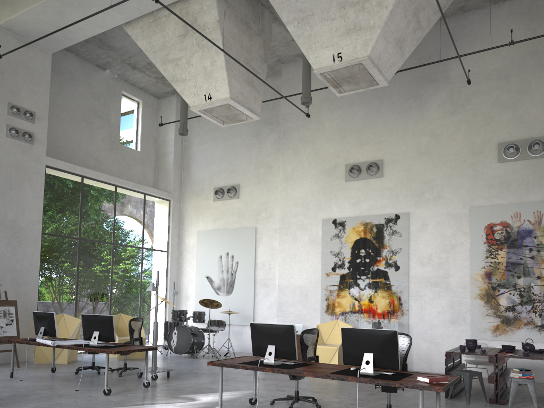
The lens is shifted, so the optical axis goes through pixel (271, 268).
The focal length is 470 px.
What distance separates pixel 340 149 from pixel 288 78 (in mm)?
2909

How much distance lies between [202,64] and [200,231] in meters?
6.49

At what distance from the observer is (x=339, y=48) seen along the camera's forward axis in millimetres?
8528

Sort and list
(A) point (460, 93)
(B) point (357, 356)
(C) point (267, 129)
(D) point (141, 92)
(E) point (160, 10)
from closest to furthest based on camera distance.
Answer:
(B) point (357, 356), (E) point (160, 10), (A) point (460, 93), (C) point (267, 129), (D) point (141, 92)

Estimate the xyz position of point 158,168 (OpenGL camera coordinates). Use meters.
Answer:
(-3.92, 3.47, -16.14)

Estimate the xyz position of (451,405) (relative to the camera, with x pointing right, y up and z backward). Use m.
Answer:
(2.85, -2.16, -7.41)

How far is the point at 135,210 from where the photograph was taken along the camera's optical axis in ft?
140

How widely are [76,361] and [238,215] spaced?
6383mm

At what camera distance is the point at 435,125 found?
11335 millimetres

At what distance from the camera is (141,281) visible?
47.8 ft

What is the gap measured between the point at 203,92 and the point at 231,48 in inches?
42.2

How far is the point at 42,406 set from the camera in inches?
262

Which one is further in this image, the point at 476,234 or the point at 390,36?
the point at 476,234

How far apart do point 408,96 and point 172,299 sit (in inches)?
373

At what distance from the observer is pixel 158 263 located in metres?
36.1

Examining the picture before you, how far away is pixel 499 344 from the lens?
1027 centimetres

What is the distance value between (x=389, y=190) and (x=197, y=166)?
275 inches

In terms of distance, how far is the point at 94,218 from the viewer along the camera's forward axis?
3360 cm

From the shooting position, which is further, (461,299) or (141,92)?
(141,92)

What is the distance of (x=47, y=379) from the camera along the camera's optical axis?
29.2 feet

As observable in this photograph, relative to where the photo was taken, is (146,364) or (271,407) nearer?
(271,407)

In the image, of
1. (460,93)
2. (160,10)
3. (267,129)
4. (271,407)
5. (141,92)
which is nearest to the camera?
(271,407)

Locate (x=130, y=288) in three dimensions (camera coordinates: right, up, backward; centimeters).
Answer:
(-1053, -148, -3472)
